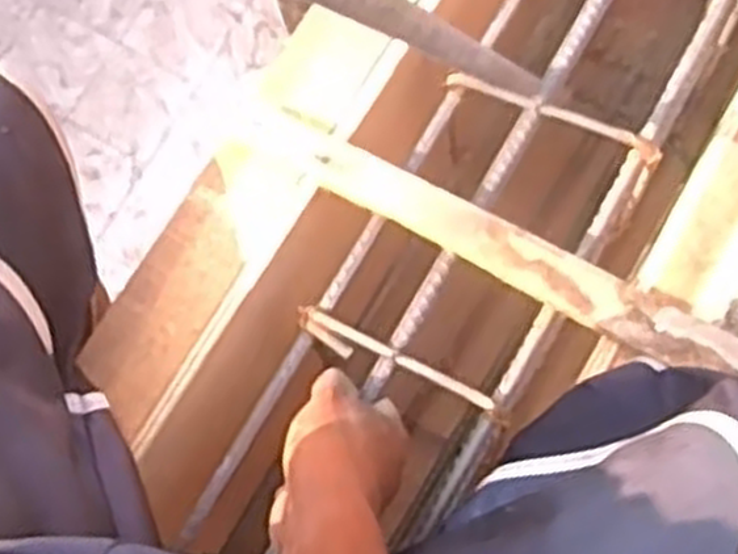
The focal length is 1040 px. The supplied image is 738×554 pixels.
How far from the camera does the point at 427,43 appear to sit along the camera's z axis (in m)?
0.519

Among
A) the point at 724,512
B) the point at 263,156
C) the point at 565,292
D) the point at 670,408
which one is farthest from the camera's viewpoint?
the point at 263,156

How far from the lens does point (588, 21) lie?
26.79 inches

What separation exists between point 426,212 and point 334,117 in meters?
0.086

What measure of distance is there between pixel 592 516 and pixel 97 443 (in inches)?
11.89

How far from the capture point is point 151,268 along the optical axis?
0.650 m

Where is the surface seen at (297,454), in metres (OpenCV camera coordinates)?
(-0.038, 0.094, 0.555)

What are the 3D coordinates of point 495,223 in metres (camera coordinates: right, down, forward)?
(0.074, -0.031, 0.604)

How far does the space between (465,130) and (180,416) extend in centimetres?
32.5

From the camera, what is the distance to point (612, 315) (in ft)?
1.911

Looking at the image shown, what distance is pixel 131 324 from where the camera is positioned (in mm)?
642

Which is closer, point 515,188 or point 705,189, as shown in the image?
point 705,189

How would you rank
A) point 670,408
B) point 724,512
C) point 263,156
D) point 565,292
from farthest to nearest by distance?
point 263,156, point 565,292, point 670,408, point 724,512

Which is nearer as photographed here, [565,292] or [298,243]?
[565,292]

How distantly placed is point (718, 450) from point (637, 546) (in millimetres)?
65

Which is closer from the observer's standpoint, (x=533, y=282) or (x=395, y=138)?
(x=533, y=282)

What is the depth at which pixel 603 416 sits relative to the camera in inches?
21.23

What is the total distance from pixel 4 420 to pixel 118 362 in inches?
3.95

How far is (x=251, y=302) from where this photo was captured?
0.672m

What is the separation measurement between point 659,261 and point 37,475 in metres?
0.366

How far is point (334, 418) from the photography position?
1.868ft

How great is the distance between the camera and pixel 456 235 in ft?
2.007

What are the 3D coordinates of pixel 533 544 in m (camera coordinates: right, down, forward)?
(0.070, 0.114, 0.440)
